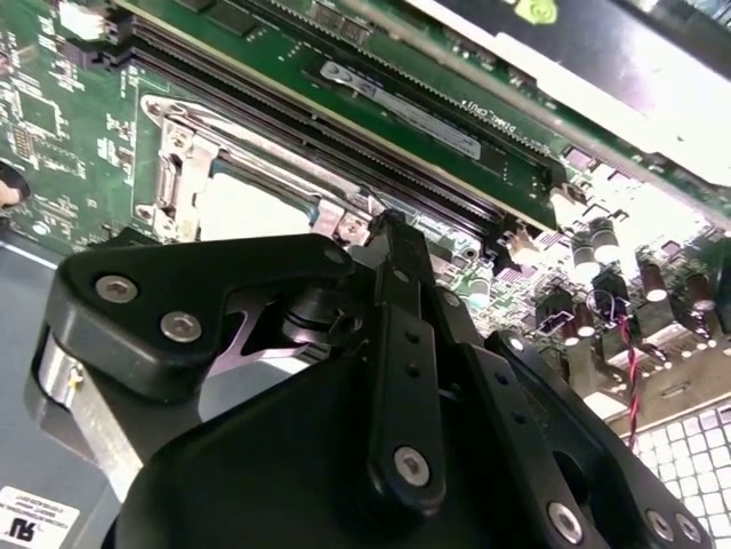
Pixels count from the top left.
Query: What's the distance from my viewpoint to the spot at pixel x=481, y=151, in meters? Tell me briefly.
Result: About 0.128 m from the camera.
Query: Who's closer to the camera, the spot at pixel x=597, y=438 or the spot at pixel x=316, y=130? Tell me briefly.
Result: Should be the spot at pixel x=597, y=438.
Query: Which is farther from the spot the photo was taken from, the spot at pixel x=273, y=192 or the spot at pixel x=431, y=364? Tell me briefly.
Result: It would be the spot at pixel x=273, y=192.
